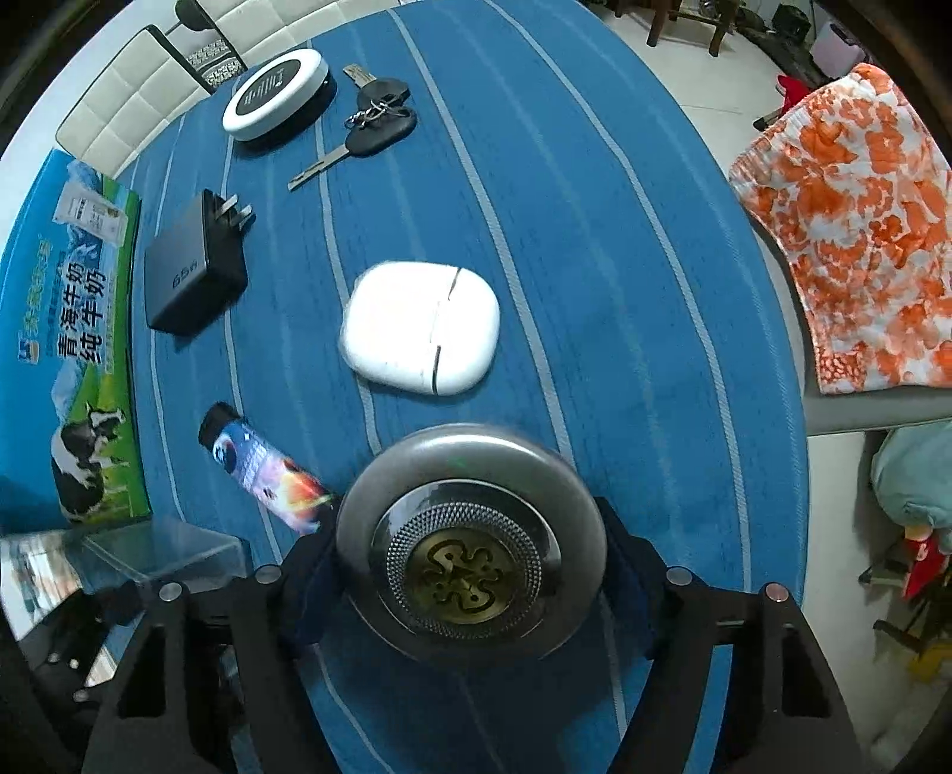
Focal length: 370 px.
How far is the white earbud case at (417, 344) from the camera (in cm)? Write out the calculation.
Physical span ≈ 4.5 cm
Edges: (411, 392), (430, 262)
Apparent span = √((430 − 411)² + (392 − 262)²) = 131 px
Depth = focal length × physical span / apparent span = 370 × 4.5 / 131 = 12.7 cm
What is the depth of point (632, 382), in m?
0.127
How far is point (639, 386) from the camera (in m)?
0.126
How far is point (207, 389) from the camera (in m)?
0.150
